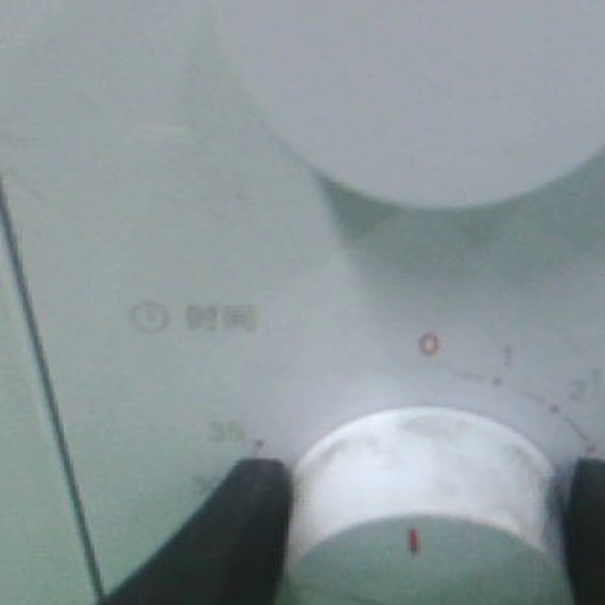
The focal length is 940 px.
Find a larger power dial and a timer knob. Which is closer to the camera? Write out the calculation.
Larger power dial: at (453, 19), depth ≈ 7.3 cm
Timer knob: at (417, 573), depth ≈ 10.7 cm
Depths: 7.3 < 10.7
Closer: larger power dial
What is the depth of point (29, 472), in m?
0.121
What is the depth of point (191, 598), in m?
0.086
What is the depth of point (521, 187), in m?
0.081
